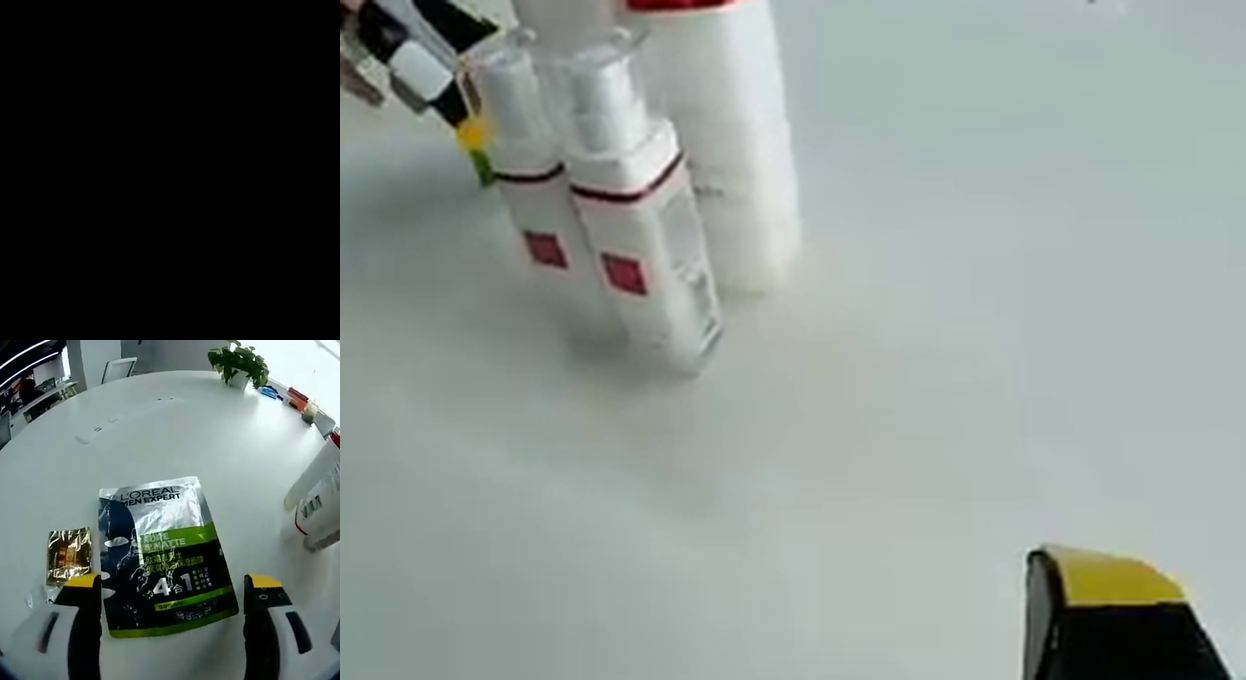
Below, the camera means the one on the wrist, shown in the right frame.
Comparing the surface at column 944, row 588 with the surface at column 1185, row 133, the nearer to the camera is the surface at column 944, row 588.
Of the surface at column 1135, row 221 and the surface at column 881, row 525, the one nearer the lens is the surface at column 881, row 525.
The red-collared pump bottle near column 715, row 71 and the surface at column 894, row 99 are 0.196 m apart.
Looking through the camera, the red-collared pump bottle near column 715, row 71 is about 0.188 m away.
